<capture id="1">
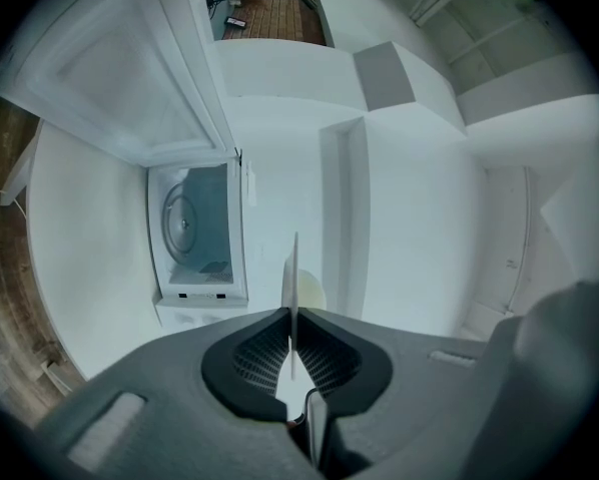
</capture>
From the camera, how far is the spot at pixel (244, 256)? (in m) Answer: 0.330 meters
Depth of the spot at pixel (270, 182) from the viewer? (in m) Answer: 0.641 meters
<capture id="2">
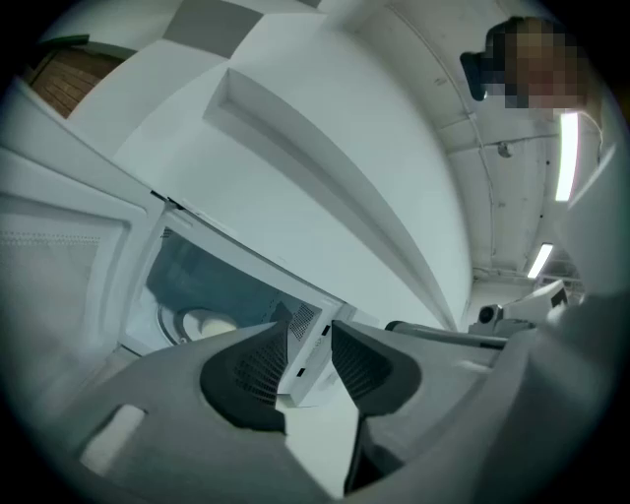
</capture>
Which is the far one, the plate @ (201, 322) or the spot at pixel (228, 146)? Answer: the spot at pixel (228, 146)
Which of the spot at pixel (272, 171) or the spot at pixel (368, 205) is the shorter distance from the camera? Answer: the spot at pixel (272, 171)
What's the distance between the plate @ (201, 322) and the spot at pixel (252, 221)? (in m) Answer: 0.368 meters
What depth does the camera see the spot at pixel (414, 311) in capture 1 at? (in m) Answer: 0.772 meters
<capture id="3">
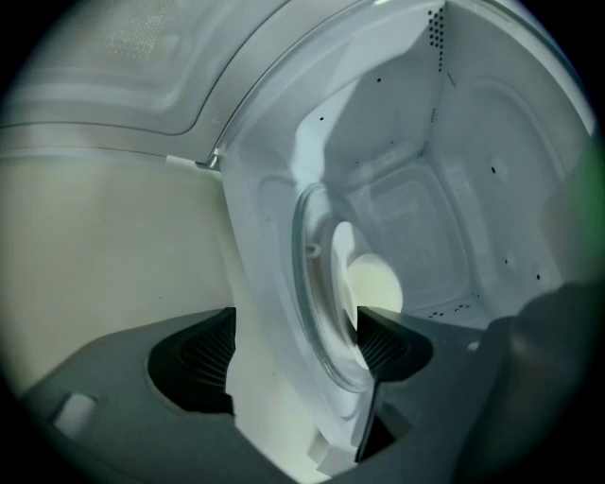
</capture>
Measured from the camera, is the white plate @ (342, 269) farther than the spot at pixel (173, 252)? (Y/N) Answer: Y
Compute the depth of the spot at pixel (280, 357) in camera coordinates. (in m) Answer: 0.089 meters
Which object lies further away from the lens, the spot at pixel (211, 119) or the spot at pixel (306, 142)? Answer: the spot at pixel (306, 142)
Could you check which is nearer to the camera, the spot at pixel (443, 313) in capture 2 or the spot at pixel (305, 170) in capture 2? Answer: the spot at pixel (305, 170) in capture 2
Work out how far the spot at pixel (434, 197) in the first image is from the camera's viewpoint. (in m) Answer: 0.670 meters
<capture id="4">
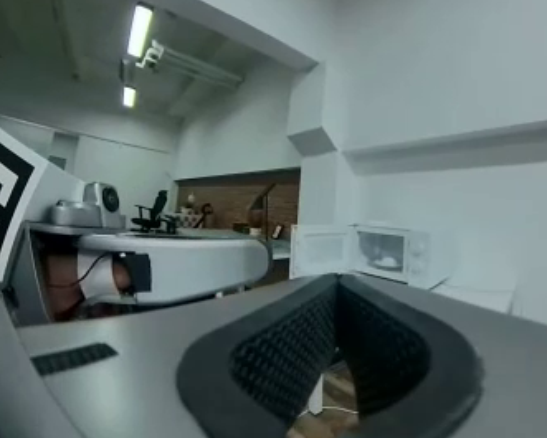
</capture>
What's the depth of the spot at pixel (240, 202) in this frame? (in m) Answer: 3.355 meters
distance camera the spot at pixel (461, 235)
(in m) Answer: 1.071 meters
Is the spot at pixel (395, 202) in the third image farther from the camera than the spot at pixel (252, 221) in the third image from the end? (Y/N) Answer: N
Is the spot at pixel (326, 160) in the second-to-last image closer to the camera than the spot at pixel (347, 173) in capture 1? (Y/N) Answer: Y
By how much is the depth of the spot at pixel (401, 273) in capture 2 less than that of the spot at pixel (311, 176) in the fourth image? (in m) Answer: 0.826 meters
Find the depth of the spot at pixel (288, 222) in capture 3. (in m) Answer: 0.102 meters
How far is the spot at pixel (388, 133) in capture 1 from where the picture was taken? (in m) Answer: 0.554 meters
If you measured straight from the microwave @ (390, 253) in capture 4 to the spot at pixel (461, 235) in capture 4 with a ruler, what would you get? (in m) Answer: 0.392 meters
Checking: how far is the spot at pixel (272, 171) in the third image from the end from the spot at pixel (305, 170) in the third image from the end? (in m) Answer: 0.150 meters
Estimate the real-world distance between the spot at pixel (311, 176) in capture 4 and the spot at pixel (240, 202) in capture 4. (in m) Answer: 1.682 meters
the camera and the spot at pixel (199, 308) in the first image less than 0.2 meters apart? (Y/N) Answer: N
